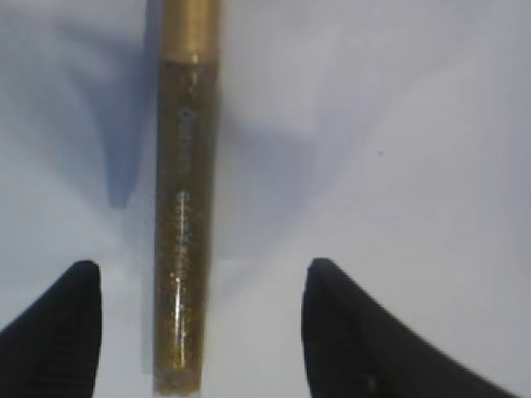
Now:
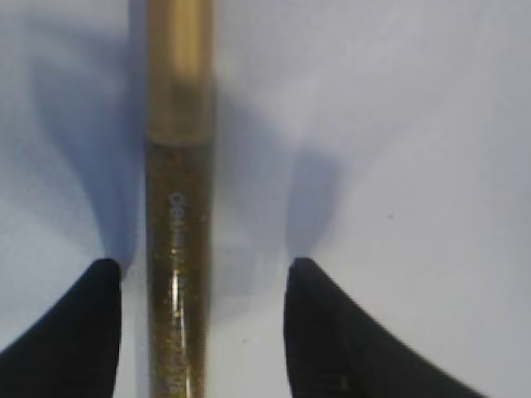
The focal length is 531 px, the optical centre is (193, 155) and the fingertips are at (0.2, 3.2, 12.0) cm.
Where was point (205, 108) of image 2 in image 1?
[213, 25]
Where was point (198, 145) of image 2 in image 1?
[206, 62]
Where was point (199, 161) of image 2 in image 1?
[206, 79]
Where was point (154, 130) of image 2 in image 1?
[167, 49]
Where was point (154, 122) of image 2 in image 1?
[167, 42]
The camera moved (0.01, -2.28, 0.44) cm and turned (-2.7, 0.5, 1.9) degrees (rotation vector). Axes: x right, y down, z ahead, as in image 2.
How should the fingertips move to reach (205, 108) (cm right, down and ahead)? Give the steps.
Match in image 1: (213, 25)
Lens distortion: small
With the camera's turn undone = (213, 25) rotated by (2.7, -0.5, -1.9) degrees = (204, -2)
Parallax in y = -2 − 108 = -110 px
Pixels from centre = -2 − 155 = -157 px
Depth = (focal length × move down − pixels from centre × move ahead) ÷ parallax = (531 × (-2.28) − (-157) × 0.44) ÷ (-110) = (-1210.68 − (-69.08)) ÷ (-110) = -1141.6 ÷ (-110) = 10.4 cm
Right of the camera = (x − centre x) × depth ÷ focal length = (205 − 193) × 10.4 ÷ 531 = 0.2 cm
Down from the camera = (y − centre y) × depth ÷ focal length = (108 − 155) × 10.4 ÷ 531 = -0.9 cm
From the fingertips = (right, down, depth) − fingertips = (0.2, -0.9, 10.4) − (0.2, 3.2, 12.0) = (0.0, -4.1, -1.6) cm
If I closed now, would that point be between the fingertips? no
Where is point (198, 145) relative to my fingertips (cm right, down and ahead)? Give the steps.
Match in image 1: (206, 62)
Lens distortion: small
With the camera's turn undone = (206, 62) rotated by (2.7, -0.5, -1.9) degrees = (198, 36)
Parallax in y = 36 − 145 = -109 px
Pixels from centre = 36 − 155 = -119 px
Depth = (focal length × move down − pixels from centre × move ahead) ÷ parallax = (531 × (-2.28) − (-119) × 0.44) ÷ (-109) = (-1210.68 − (-52.36)) ÷ (-109) = -1158.32 ÷ (-109) = 10.6 cm
Right of the camera = (x − centre x) × depth ÷ focal length = (198 − 193) × 10.6 ÷ 531 = 0.1 cm
Down from the camera = (y − centre y) × depth ÷ focal length = (145 − 155) × 10.6 ÷ 531 = -0.2 cm
From the fingertips = (right, down, depth) − fingertips = (0.1, -0.2, 10.6) − (0.2, 3.2, 12.0) = (-0.1, -3.4, -1.4) cm
If I closed now, would that point be between the fingertips? no
